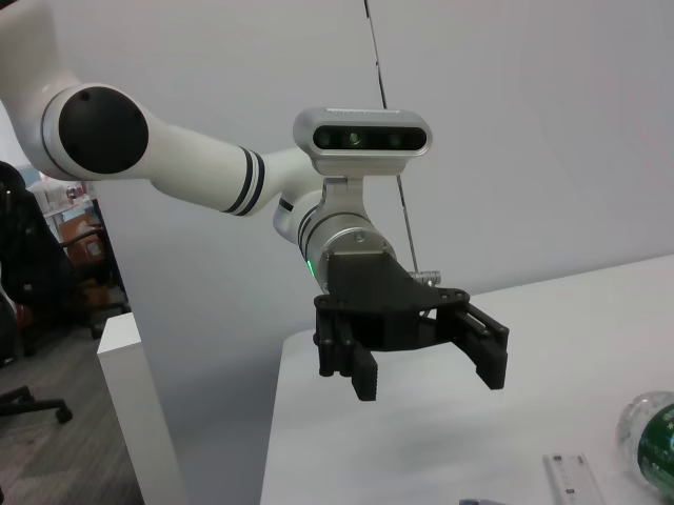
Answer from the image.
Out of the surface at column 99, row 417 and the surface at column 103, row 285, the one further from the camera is the surface at column 103, row 285.
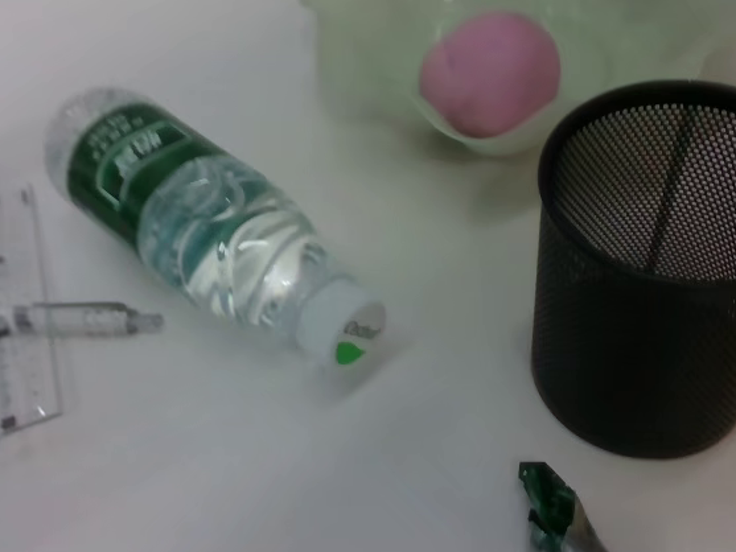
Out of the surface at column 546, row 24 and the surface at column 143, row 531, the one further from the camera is the surface at column 546, row 24.
